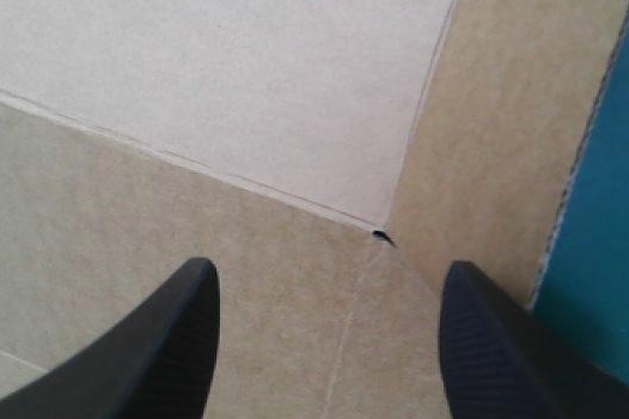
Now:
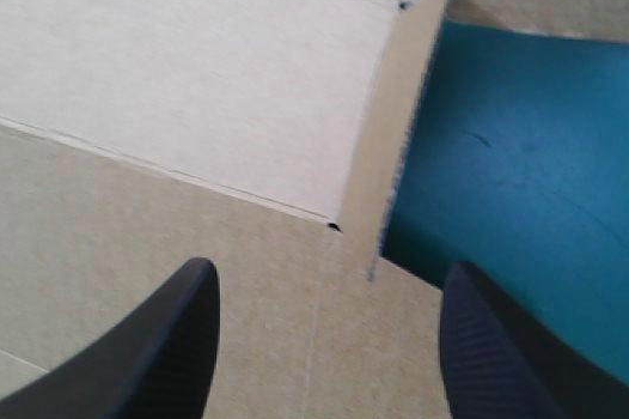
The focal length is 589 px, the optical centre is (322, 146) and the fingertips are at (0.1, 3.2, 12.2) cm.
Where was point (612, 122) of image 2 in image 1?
out of view
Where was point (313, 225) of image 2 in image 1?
[353, 232]
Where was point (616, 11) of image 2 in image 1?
out of view
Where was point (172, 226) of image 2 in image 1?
[165, 217]
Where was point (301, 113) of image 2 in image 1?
[338, 86]
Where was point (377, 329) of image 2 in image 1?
[423, 350]
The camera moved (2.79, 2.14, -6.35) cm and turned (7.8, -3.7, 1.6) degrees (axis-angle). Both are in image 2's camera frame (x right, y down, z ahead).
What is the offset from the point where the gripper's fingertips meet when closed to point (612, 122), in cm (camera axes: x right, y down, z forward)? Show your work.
Same point in image 1: out of view, so can't triangulate
Estimated depth ≈ 23.0 cm
Right of the camera = (x − centre x) × depth / focal length = (612 − 322) × 23.0 / 589 = 11.3 cm
Down from the camera = (y − centre y) × depth / focal length = (122 − 146) × 23.0 / 589 = -0.9 cm
Offset = (right, down, depth) − fingertips = (11.3, -0.9, 23.0) − (0.1, 3.2, 12.2) = (11.2, -4.1, 10.8) cm
Between the fingers? no
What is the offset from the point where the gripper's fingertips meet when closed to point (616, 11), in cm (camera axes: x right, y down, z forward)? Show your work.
Same point in image 1: out of view, so can't triangulate
Estimated depth ≈ 20.3 cm
Right of the camera = (x − centre x) × depth / focal length = (616 − 322) × 20.3 / 589 = 10.1 cm
Down from the camera = (y − centre y) × depth / focal length = (11 − 146) × 20.3 / 589 = -4.7 cm
Offset = (right, down, depth) − fingertips = (10.1, -4.7, 20.3) − (0.1, 3.2, 12.2) = (10.0, -7.9, 8.1) cm
Between the fingers? no
